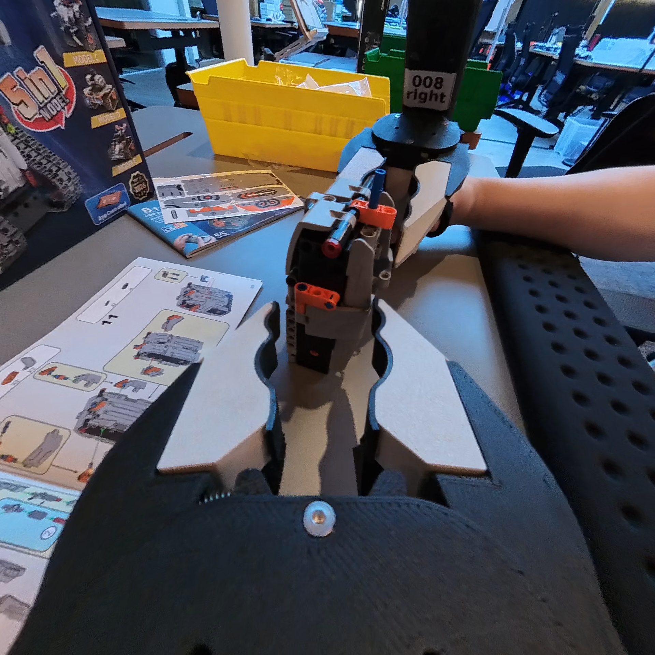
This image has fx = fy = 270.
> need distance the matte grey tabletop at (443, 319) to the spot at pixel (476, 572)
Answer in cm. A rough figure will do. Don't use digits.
twenty-two centimetres
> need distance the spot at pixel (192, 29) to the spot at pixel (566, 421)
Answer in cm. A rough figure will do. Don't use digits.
three hundred thirty-seven centimetres
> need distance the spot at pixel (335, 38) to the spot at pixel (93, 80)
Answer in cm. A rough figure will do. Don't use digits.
one hundred eighty-three centimetres
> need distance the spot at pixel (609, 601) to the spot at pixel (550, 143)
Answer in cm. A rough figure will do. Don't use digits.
four hundred eighty-nine centimetres
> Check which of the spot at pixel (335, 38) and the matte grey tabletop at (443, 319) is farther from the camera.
the spot at pixel (335, 38)
